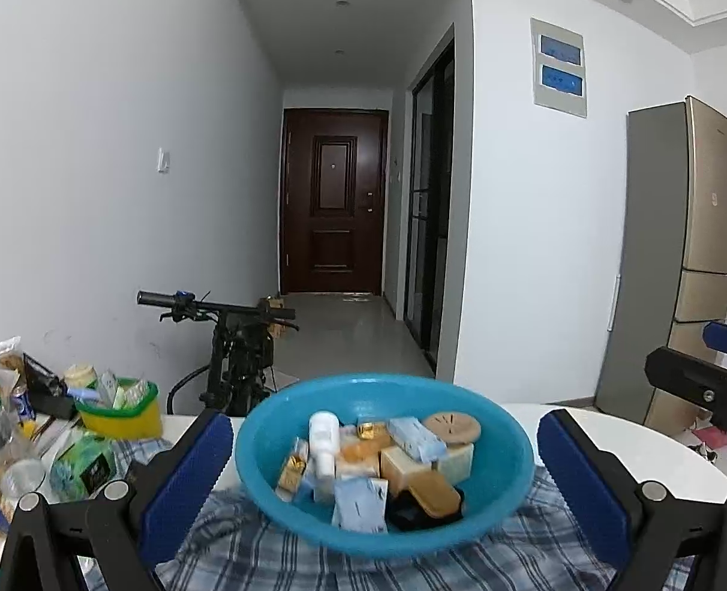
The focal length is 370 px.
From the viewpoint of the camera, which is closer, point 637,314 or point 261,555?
point 261,555

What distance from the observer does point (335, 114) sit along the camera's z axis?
389.3 cm

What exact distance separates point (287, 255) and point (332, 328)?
4.620 ft

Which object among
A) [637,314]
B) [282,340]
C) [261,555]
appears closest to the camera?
[261,555]

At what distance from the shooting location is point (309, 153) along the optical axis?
399.6cm

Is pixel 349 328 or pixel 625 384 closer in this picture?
pixel 625 384

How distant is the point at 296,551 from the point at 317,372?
6.915 ft

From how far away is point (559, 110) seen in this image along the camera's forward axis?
1451 mm

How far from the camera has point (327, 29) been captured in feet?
7.411

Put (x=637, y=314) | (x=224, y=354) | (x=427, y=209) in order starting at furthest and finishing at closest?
(x=427, y=209) > (x=637, y=314) > (x=224, y=354)

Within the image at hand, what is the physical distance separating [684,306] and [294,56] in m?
3.460

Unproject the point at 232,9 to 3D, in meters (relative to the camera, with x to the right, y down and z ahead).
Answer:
(-0.784, -1.648, 1.552)

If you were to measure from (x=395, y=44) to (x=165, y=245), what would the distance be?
2.429 m

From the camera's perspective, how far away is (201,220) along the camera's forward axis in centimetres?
169.4

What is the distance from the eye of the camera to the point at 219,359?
3.135 ft

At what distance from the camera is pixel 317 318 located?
355.7 cm

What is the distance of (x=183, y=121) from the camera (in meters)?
1.311

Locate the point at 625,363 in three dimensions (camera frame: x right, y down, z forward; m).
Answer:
(1.414, 0.363, 1.609)

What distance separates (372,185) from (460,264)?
2.691m

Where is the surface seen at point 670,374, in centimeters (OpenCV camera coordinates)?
(13.3, 3.4, 11.6)

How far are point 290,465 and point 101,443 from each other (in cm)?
29.5

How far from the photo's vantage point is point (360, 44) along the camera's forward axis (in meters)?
2.545

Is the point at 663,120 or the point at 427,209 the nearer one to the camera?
the point at 663,120
